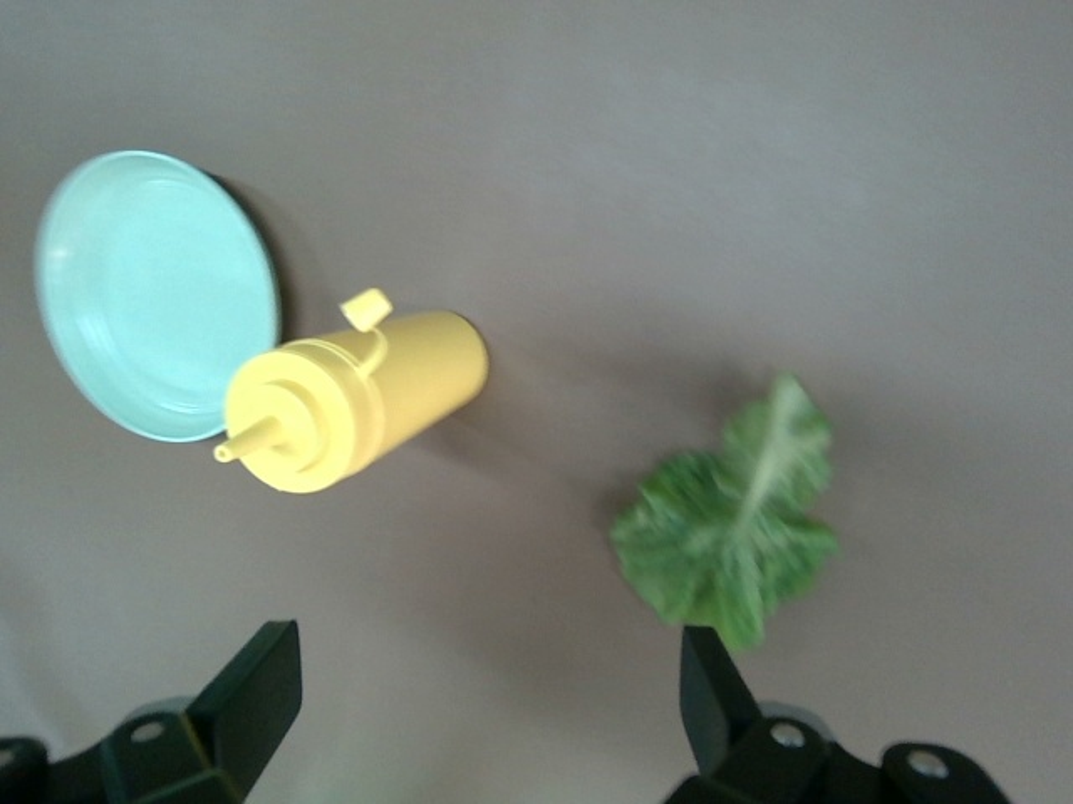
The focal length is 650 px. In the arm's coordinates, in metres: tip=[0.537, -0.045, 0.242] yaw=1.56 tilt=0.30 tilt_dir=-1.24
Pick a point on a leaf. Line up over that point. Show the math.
Leaf: pixel (730, 528)
Spot straight below the gripper: (630, 419)
Offset right in the image ≈ 0.062 m
Offset up in the image ≈ -0.056 m
Image right, in the arm's axes = (cos(yaw), sin(yaw)) = (cos(1.56), sin(1.56)) = (0.011, 1.000)
Image up, in the arm's axes = (-sin(yaw), cos(yaw)) = (-1.000, 0.011)
Move = offset right × image right + offset up × image up = 0.062 × (0.011, 1.000) + (-0.056) × (-1.000, 0.011) = (0.057, 0.061) m
Target = tip + move = (0.537, -0.045) + (0.057, 0.061) = (0.594, 0.016) m
Distance to move = √(0.057² + 0.061²) = 0.083 m
Lined up before the move (within 0.02 m)? 0.083 ≥ 0.02, so no
